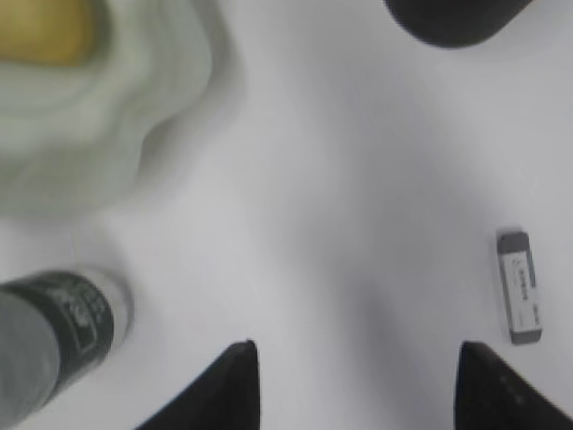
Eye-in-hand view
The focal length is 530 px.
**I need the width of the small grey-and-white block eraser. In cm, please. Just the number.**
1.7

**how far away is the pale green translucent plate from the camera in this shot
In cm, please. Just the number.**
26.9

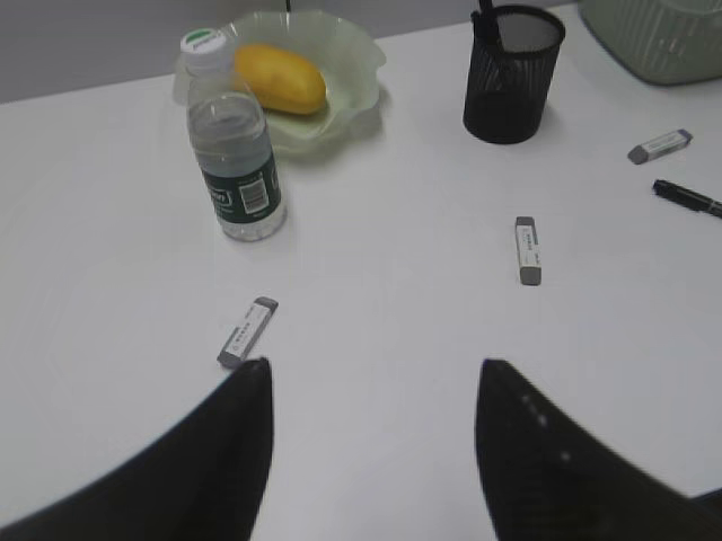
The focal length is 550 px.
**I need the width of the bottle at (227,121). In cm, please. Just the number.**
5.6

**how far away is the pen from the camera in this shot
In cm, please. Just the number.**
50.0

